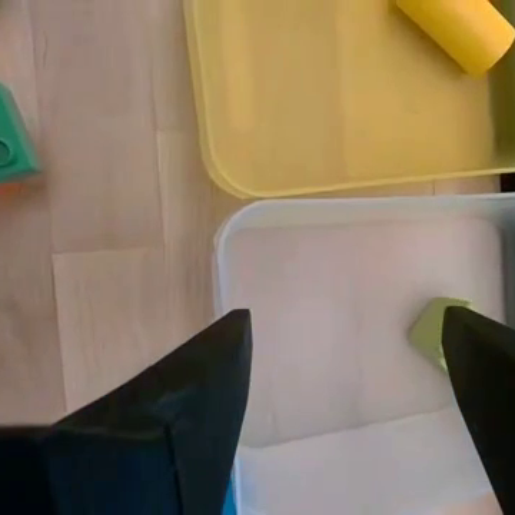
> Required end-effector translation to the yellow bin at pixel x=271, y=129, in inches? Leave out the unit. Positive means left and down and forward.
(+1.0, -1.4, +5.5)
